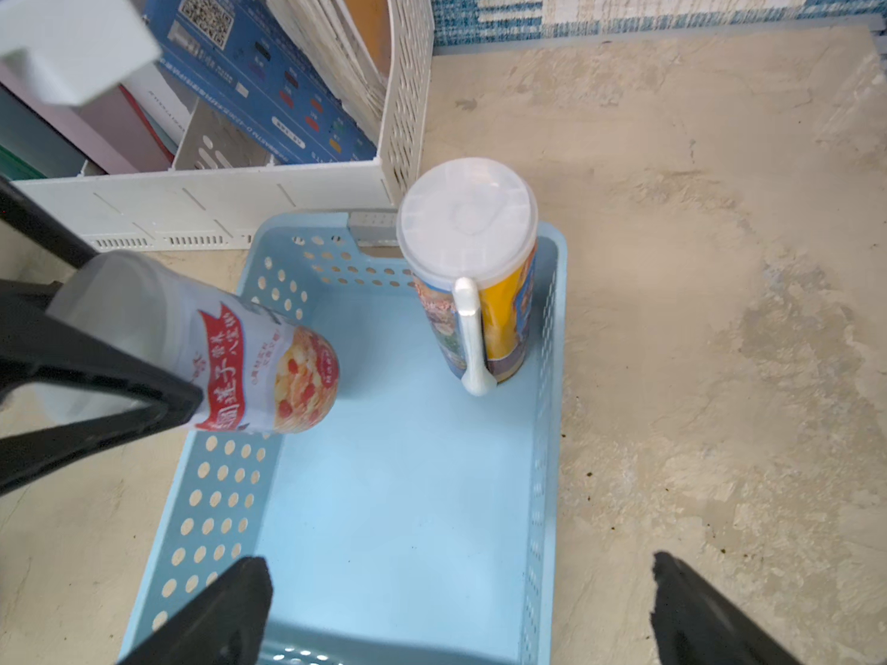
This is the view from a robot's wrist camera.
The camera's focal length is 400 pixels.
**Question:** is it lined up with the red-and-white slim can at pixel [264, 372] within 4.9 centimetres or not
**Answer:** no

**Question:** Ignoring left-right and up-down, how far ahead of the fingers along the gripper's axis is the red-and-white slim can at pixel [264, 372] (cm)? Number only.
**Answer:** 11.0

